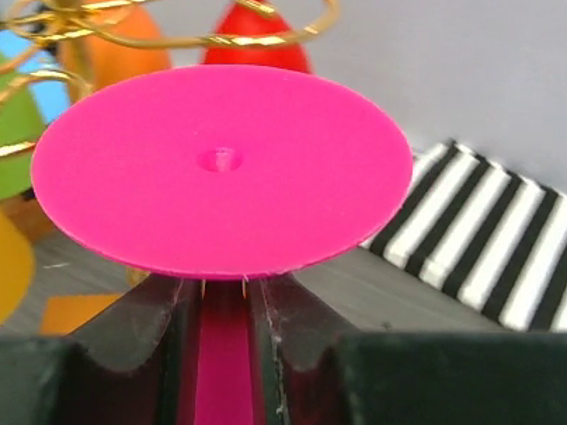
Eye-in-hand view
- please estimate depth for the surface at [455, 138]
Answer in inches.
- approximately 26 in
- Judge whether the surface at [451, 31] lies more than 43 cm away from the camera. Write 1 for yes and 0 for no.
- 1
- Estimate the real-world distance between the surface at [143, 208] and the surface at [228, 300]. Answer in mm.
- approximately 29 mm
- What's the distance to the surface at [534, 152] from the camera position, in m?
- approximately 0.62 m
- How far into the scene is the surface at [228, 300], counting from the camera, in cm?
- approximately 12 cm
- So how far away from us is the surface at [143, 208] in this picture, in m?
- approximately 0.10 m
